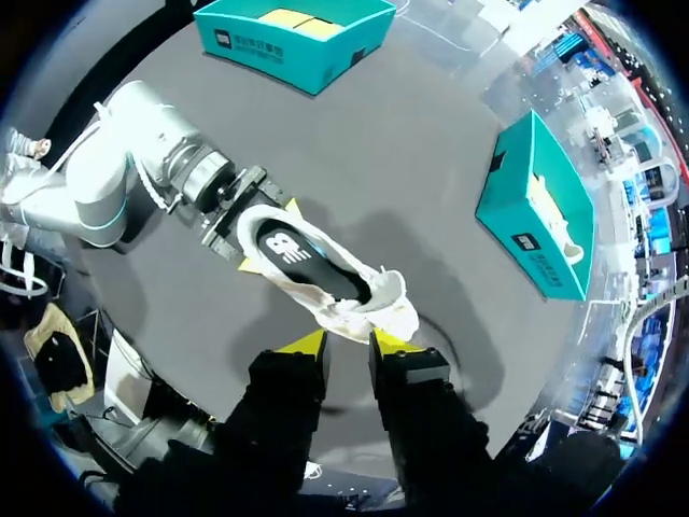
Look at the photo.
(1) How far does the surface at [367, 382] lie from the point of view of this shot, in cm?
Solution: 34.2cm.
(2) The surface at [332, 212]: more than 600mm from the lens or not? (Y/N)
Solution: N.
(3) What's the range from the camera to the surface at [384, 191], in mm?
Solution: 380mm.
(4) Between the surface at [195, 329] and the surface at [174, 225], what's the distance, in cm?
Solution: 17.6cm.
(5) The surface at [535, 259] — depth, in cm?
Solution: 37.3cm.
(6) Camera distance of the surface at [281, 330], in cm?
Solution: 32.5cm.
